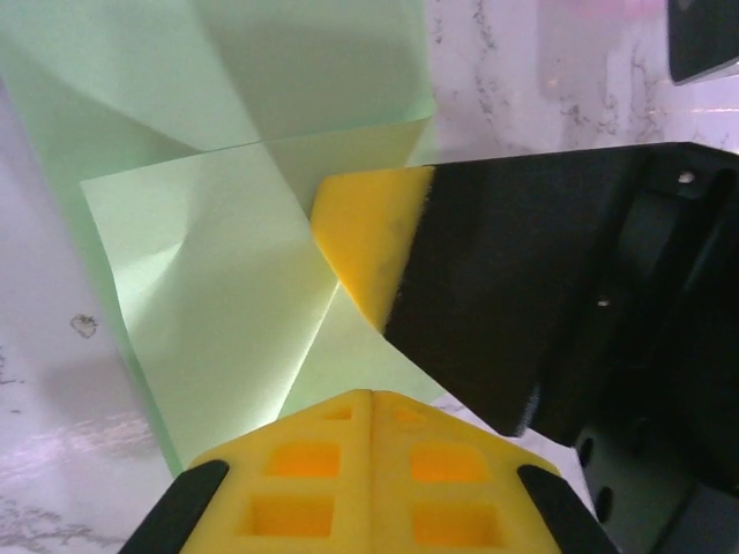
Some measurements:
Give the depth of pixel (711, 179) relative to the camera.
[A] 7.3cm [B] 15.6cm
[A] 7.3cm
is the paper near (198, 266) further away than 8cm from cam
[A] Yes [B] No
[A] Yes
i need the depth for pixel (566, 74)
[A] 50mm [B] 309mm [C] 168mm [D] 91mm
[C] 168mm
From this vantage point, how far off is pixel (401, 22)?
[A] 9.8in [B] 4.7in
[B] 4.7in
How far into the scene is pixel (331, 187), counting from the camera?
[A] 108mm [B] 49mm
[A] 108mm
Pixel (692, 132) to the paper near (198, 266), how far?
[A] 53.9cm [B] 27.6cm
[B] 27.6cm
